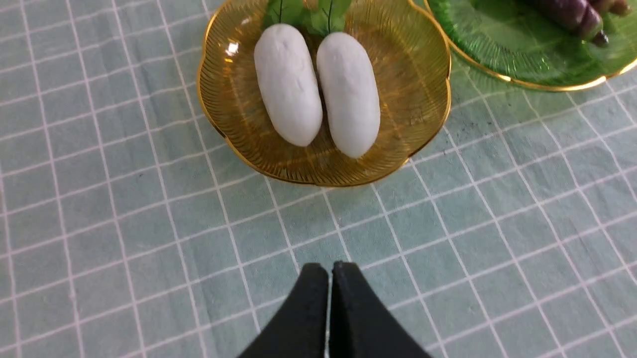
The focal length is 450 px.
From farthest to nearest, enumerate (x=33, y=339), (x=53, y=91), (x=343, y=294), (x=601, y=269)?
(x=53, y=91), (x=601, y=269), (x=33, y=339), (x=343, y=294)

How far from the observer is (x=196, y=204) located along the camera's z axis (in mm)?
416

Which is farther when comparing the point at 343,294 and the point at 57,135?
the point at 57,135

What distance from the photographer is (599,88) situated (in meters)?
0.479

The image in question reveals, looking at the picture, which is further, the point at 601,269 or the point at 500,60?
the point at 500,60

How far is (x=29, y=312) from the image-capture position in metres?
0.379

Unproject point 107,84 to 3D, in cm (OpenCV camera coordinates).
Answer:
(-21.8, -10.3, 46.1)

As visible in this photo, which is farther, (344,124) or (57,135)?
(57,135)

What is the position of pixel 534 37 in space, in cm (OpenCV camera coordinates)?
(23.5, -16.2, 49.5)

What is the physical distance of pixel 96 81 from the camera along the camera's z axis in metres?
0.462

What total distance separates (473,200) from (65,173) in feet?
1.269

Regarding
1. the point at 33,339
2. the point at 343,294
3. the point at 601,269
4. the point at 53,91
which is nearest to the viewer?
the point at 343,294

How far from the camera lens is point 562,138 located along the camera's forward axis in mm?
454

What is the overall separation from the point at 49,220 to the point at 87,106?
4.71 inches

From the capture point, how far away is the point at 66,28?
0.484 m

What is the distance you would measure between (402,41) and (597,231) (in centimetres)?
26.6

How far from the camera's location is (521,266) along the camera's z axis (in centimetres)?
40.6

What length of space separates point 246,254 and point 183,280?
58 millimetres

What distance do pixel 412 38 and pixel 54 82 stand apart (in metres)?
0.370

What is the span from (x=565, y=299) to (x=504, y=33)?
0.285 metres

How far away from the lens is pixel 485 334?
38.4 centimetres

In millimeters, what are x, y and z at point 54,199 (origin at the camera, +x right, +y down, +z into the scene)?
(-245, 14, 417)

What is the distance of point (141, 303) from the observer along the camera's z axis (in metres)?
0.384
